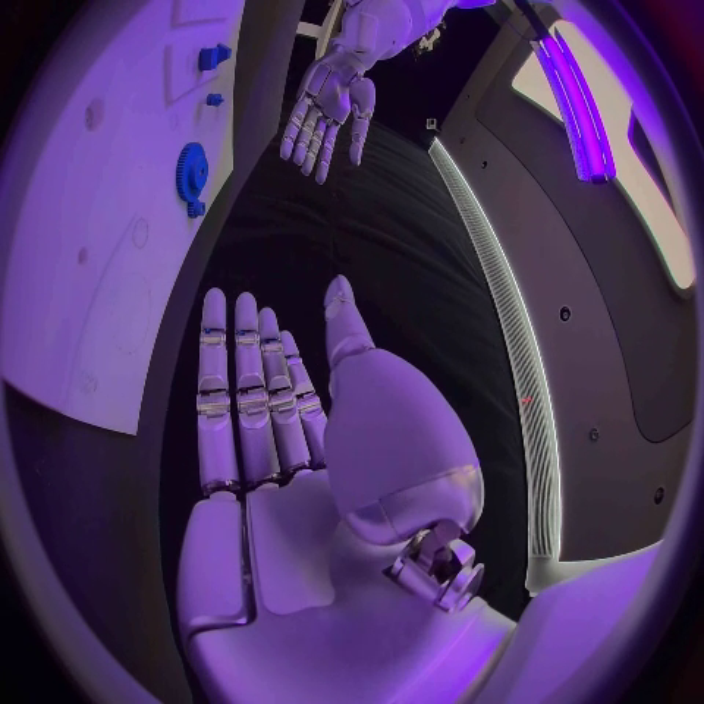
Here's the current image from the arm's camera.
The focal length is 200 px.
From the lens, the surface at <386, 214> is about 1.18 metres away.
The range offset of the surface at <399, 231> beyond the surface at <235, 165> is 0.87 metres.
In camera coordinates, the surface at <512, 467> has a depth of 0.96 metres.
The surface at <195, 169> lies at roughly 0.16 metres from the camera.
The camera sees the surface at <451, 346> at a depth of 1.03 metres.
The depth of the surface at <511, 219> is 1.33 metres.
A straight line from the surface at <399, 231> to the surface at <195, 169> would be 1.24 metres long.
